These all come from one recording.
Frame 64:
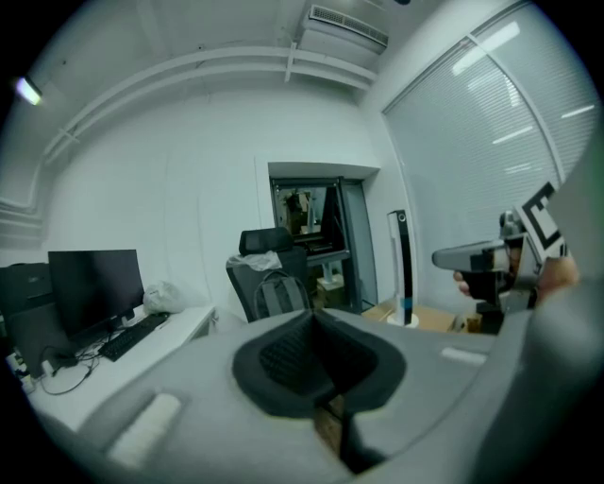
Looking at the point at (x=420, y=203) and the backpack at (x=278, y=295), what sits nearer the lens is the backpack at (x=278, y=295).
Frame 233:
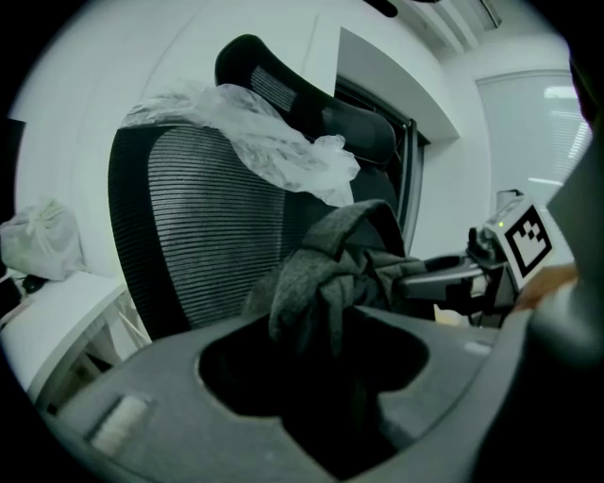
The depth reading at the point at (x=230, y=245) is 136 mm.
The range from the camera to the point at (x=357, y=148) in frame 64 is 1255 mm.
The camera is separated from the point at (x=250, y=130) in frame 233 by 121 mm.
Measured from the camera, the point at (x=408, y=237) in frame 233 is 1119 mm away.
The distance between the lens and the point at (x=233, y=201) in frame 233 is 133 mm.
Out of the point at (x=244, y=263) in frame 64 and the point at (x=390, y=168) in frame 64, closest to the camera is the point at (x=244, y=263) in frame 64.
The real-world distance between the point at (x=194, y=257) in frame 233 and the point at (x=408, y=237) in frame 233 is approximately 1429 mm.
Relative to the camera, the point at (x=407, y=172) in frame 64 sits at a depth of 1081 mm.
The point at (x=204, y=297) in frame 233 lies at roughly 125 mm from the camera.
